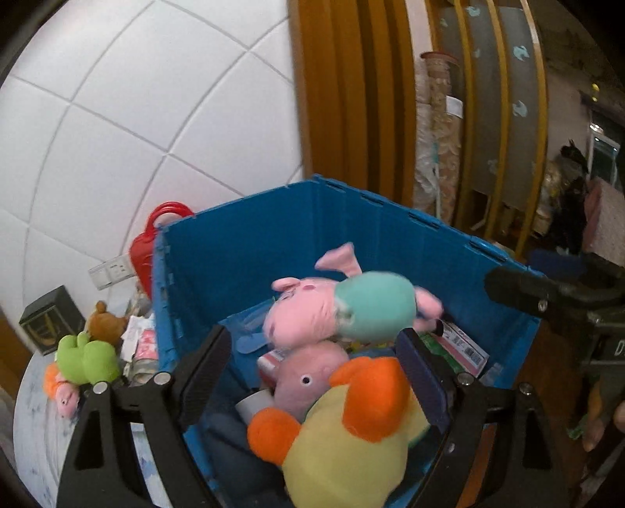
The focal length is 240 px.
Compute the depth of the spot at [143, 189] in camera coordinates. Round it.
56 cm.
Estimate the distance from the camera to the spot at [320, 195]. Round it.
56 cm.
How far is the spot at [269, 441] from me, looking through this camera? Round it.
11 cm.
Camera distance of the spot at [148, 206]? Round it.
59 cm.
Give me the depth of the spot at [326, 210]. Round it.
55 cm.
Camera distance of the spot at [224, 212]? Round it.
49 cm.
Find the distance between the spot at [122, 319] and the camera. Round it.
53 cm.
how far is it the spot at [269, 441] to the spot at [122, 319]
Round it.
67 cm.
